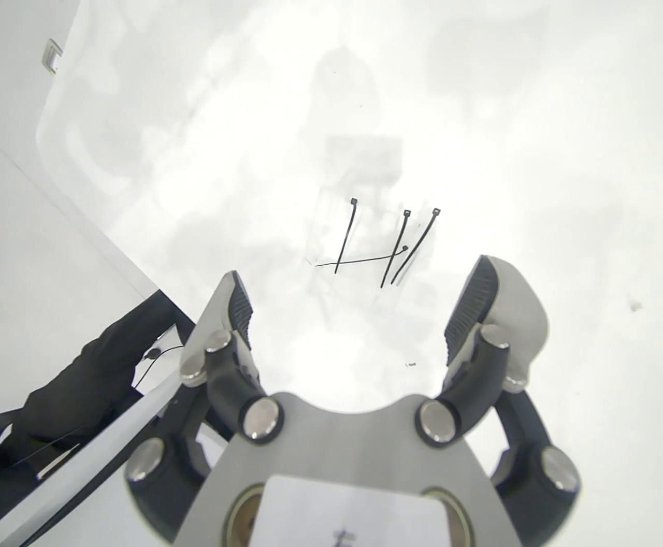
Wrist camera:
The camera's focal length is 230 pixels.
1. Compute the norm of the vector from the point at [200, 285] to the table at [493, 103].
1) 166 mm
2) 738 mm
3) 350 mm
3
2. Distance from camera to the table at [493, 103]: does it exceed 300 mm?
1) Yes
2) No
2
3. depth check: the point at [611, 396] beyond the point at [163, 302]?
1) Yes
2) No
2
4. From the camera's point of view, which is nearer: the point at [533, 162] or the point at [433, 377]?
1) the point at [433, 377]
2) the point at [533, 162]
2
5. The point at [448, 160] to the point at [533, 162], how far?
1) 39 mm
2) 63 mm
2
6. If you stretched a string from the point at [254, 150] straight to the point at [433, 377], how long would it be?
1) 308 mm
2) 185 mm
1
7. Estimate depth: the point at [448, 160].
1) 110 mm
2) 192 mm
2
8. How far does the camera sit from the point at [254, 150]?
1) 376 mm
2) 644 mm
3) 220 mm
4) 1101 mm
3
